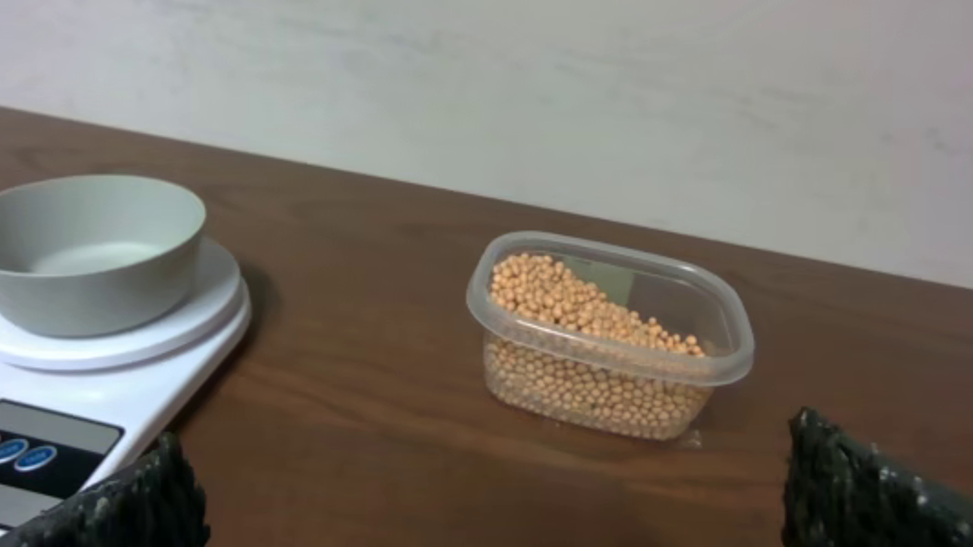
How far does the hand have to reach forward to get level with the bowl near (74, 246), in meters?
Around 0.264m.

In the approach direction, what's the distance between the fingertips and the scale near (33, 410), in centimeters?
Around 15.6cm.

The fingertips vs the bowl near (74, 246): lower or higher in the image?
Lower.

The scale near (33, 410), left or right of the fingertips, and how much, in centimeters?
Left by 21.3cm.

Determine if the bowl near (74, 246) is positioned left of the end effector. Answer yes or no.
Yes.

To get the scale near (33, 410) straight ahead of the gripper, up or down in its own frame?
Down.

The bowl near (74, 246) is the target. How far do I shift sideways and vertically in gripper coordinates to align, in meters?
Left by 0.250m, down by 0.061m.

